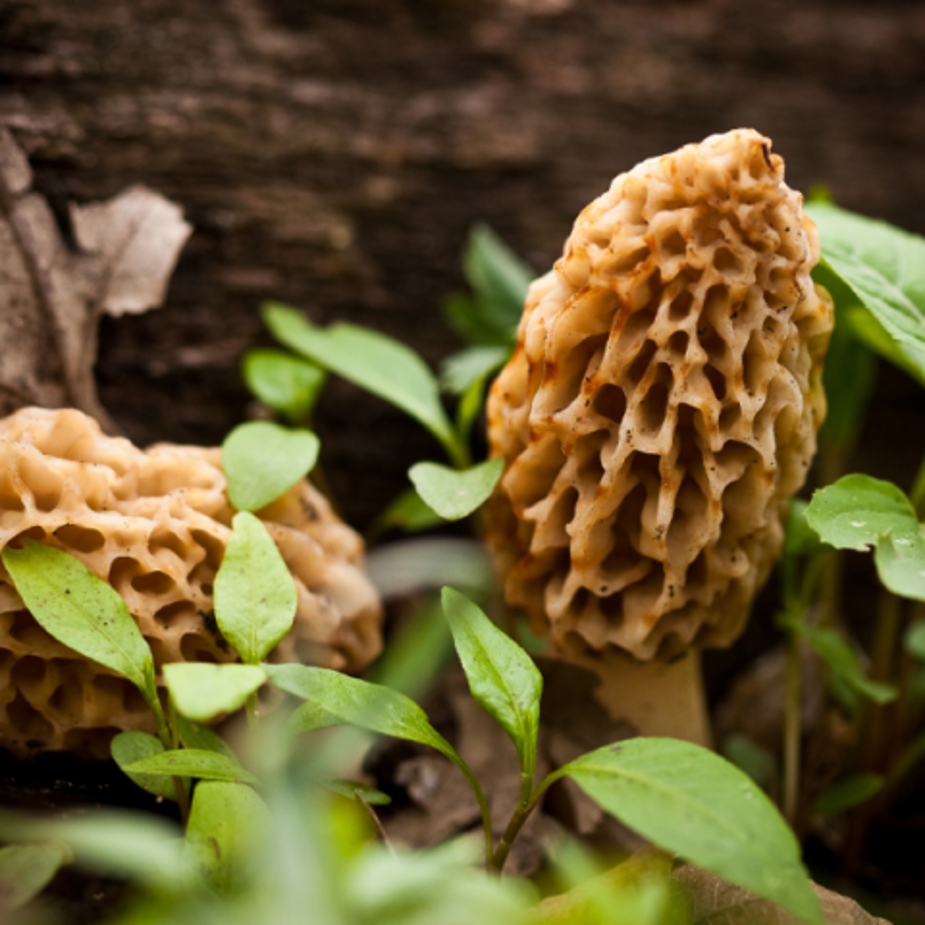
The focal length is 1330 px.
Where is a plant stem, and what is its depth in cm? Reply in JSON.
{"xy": [872, 723], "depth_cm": 17.4}
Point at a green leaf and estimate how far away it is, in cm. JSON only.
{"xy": [361, 710], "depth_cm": 12.1}
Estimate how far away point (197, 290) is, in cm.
17.9
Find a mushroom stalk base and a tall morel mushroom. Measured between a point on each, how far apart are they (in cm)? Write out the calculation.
Mushroom stalk base: pixel (654, 694), depth: about 15.7 cm
Tall morel mushroom: pixel (661, 403), depth: about 13.9 cm
Gap across the image: about 3.4 cm
Depth gap = 15.7 - 13.9 = 1.8 cm
Total distance = sqrt(gap across the image^2 + depth gap^2) = sqrt(3.4^2 + 1.8^2) = 3.8 cm
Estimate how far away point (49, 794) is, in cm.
13.5
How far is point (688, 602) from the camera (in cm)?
14.7
